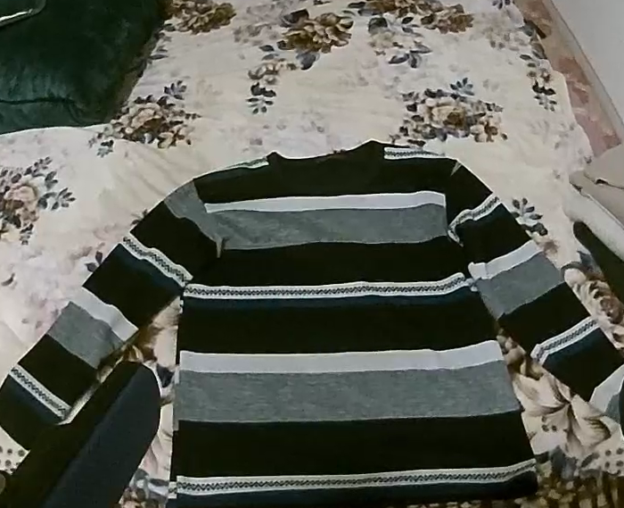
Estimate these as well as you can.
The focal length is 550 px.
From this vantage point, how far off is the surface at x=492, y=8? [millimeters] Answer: Maybe 1213 mm.
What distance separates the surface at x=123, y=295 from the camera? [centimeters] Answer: The depth is 80.7 cm.
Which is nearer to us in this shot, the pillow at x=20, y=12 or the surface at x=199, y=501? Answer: Should be the surface at x=199, y=501.
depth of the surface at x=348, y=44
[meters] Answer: It's roughly 1.146 m from the lens.
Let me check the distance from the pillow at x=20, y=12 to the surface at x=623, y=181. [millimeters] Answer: Looks like 1251 mm.
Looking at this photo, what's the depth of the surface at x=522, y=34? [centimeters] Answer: Its depth is about 115.4 cm.
